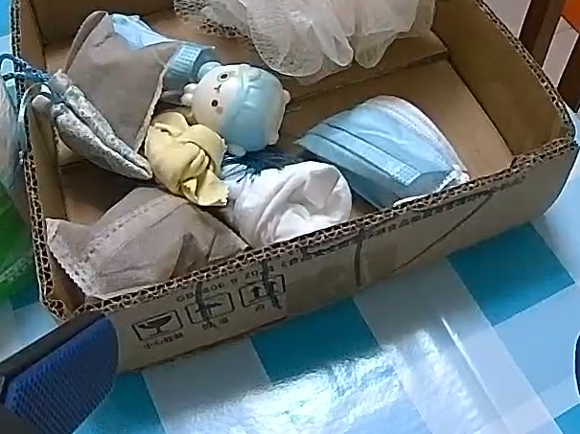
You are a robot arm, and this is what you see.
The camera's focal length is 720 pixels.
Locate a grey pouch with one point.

[114, 85]

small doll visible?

yes

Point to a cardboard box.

[335, 267]

